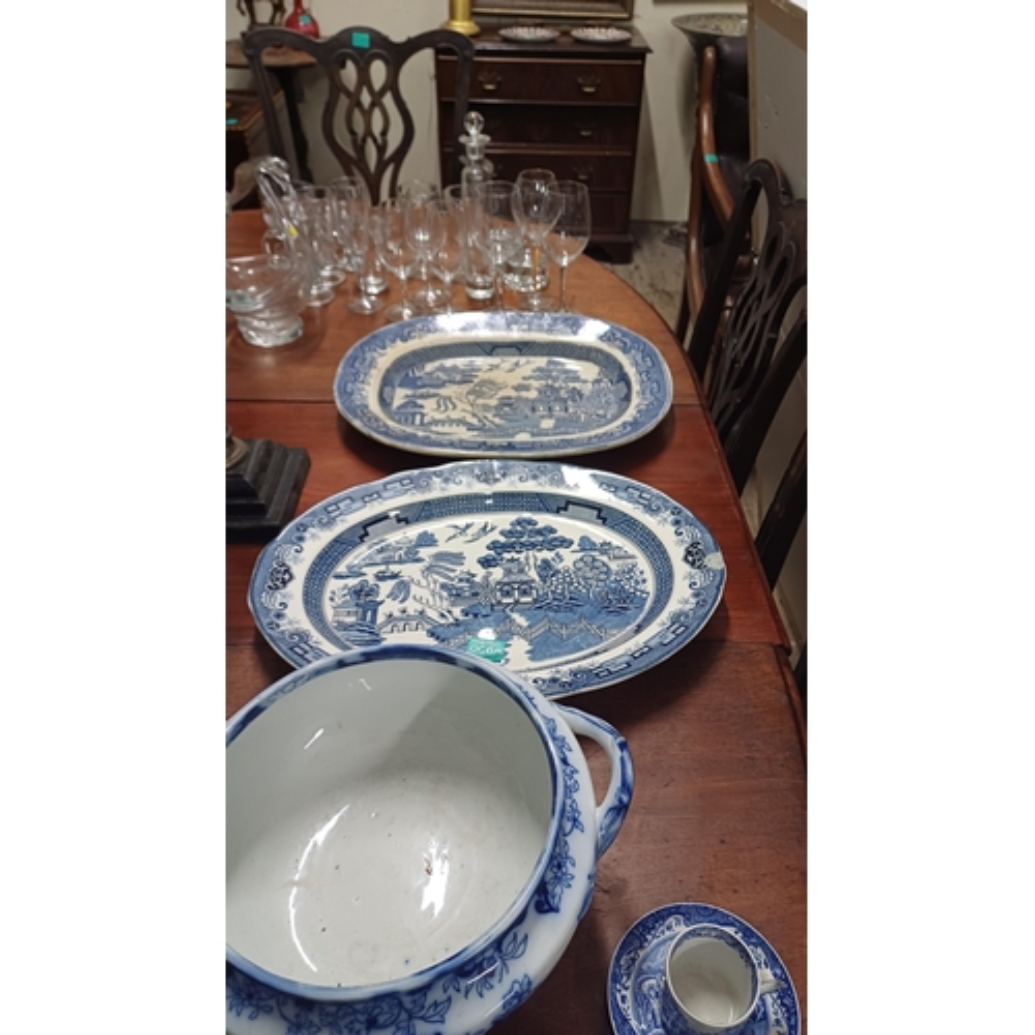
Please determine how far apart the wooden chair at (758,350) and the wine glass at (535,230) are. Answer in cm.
36.1 centimeters
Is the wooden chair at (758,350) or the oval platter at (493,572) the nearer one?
the oval platter
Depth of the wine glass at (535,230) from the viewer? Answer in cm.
150.0 centimeters
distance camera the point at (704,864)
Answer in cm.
85.3 centimeters
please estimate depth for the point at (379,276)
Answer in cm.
157.5 centimeters
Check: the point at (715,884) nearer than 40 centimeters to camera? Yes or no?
no
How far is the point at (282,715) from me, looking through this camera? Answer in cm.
81.2 centimeters
